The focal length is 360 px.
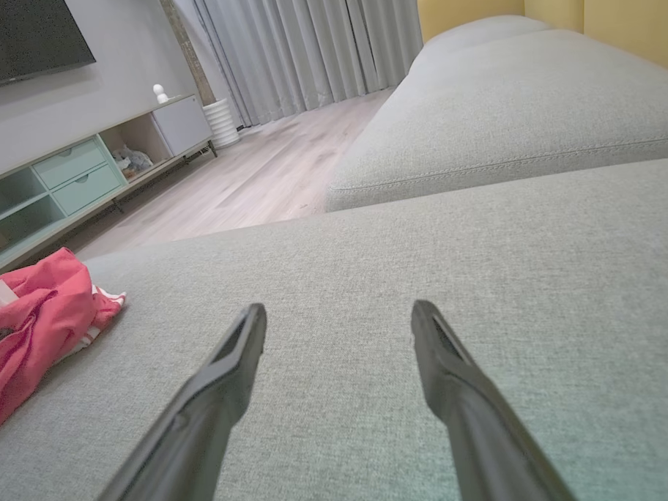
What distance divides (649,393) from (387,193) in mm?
431

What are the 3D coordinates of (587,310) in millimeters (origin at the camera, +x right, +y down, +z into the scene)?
(116, 27, 163)

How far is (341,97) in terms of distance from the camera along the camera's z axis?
3532mm

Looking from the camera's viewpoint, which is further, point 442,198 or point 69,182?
point 69,182

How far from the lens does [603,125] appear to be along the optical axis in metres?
0.441

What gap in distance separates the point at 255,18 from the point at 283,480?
12.920 ft

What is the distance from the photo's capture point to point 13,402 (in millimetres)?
231

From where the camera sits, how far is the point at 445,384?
0.076 metres

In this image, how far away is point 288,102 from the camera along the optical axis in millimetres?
3683

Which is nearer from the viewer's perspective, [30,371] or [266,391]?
[266,391]

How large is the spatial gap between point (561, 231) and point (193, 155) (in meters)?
3.376

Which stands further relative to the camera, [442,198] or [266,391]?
[442,198]

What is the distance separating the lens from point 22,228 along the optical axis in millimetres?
1865

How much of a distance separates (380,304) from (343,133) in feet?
7.450

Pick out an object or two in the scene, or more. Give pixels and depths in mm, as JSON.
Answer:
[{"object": "garment", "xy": [18, 337], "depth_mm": 244}, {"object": "TV stand", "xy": [47, 189], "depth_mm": 1808}]

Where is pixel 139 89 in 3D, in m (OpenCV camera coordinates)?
(-1.442, -1.189, 2.766)

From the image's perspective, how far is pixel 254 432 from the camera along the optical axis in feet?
0.521

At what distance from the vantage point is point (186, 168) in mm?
2991
